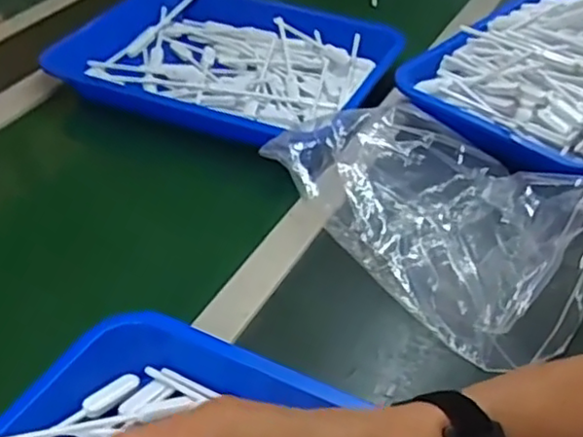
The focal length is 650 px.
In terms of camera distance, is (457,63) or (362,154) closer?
(362,154)

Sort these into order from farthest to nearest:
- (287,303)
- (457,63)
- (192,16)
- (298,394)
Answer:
(192,16)
(457,63)
(287,303)
(298,394)

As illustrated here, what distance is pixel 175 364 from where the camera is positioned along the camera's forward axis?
1.581ft

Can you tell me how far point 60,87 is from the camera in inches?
32.01

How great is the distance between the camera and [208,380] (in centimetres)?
47.1

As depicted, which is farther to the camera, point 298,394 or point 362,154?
point 362,154

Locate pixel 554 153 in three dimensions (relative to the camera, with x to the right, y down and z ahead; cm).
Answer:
(25.9, -6.4, 63.1)

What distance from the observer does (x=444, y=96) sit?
69.9cm

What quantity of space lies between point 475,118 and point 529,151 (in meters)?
0.068

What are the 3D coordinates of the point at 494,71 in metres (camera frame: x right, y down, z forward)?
(0.223, -0.158, 0.717)

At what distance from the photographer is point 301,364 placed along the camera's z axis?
1.620 feet

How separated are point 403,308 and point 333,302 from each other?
59 millimetres

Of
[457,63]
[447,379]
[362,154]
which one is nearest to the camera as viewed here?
[447,379]

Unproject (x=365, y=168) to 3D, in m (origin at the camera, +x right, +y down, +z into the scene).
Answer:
(0.068, -0.044, 0.599)

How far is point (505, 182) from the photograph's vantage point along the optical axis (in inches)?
24.77

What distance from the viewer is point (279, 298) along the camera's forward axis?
54.3 cm

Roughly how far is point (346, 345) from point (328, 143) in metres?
0.199

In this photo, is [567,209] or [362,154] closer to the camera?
[567,209]

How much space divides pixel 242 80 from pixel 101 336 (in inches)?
16.44

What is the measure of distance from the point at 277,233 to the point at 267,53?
30.0 centimetres

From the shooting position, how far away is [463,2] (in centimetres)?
108.2

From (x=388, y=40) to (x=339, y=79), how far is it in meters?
0.075

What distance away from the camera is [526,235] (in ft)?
1.898
